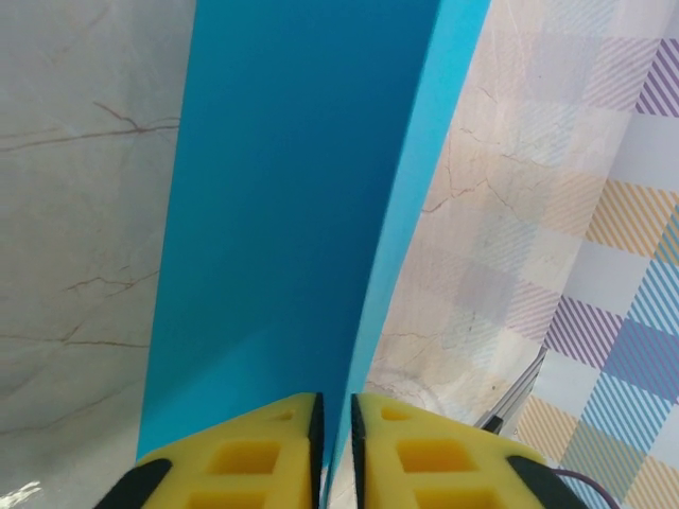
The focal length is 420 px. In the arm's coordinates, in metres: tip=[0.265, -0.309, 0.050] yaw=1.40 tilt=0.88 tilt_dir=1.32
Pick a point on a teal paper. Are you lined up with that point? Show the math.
Teal paper: at (319, 103)
Where the gripper would land if it went straight down: (242, 350)
Gap right in the image ≈ 0.004 m
Gap up in the image ≈ 0.066 m
Image right, in the arm's axes = (cos(yaw), sin(yaw)) = (cos(1.40), sin(1.40)) = (0.170, 0.985)
Image up, in the arm's axes = (-sin(yaw), cos(yaw)) = (-0.985, 0.170)
Move = gap right × image right + gap up × image up = 0.004 × (0.170, 0.985) + 0.066 × (-0.985, 0.170) = (-0.064, 0.015) m
Goal = tip + move = (0.265, -0.309) + (-0.064, 0.015) = (0.201, -0.294) m
Length of the move = √((-0.064)² + 0.015²) = 0.066 m
Lined up (within 0.02 m)? 0.066 ≥ 0.02, so no
